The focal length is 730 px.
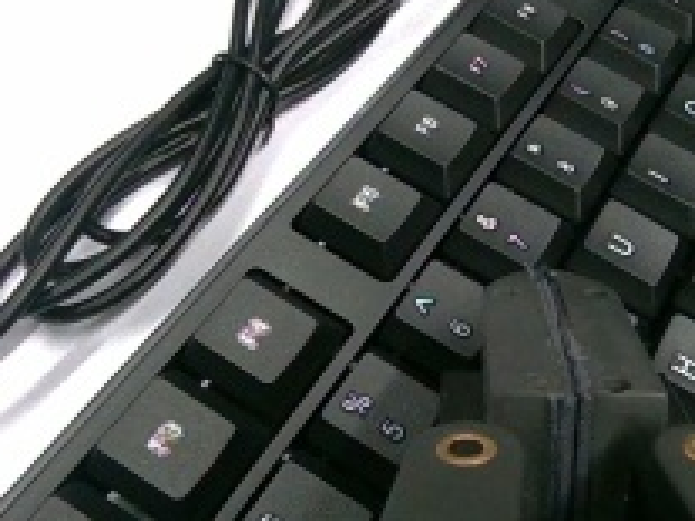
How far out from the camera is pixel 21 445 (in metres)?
0.128

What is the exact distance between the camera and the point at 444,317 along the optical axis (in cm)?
11.3

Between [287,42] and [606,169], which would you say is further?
[287,42]

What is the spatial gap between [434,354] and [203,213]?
0.055 meters

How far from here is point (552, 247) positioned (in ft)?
0.394

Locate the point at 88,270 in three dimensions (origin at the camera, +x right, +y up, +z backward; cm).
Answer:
(-4.3, -0.2, -13.3)

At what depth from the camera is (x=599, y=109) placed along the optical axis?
5.30 inches

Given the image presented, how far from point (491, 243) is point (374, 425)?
0.036m

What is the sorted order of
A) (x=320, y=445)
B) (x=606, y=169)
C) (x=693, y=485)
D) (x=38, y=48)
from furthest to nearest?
(x=38, y=48), (x=606, y=169), (x=320, y=445), (x=693, y=485)

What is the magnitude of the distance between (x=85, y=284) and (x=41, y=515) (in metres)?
0.044

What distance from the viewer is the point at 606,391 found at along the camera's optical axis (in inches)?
2.79

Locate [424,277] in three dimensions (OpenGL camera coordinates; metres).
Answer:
(0.013, -0.003, -0.116)

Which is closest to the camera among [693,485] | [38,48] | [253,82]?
[693,485]

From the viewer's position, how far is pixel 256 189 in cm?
15.3

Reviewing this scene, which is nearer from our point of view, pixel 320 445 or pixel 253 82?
pixel 320 445

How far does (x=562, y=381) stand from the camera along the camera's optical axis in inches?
2.91

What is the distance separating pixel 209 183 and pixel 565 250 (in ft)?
0.218

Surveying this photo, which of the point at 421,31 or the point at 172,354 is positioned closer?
the point at 172,354

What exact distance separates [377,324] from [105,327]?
5.2cm

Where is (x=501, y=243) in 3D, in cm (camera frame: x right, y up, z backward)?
(2.6, 0.3, -11.9)

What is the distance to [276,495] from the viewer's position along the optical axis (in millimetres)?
100

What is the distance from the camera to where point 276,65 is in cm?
15.6

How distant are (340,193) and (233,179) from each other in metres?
0.031
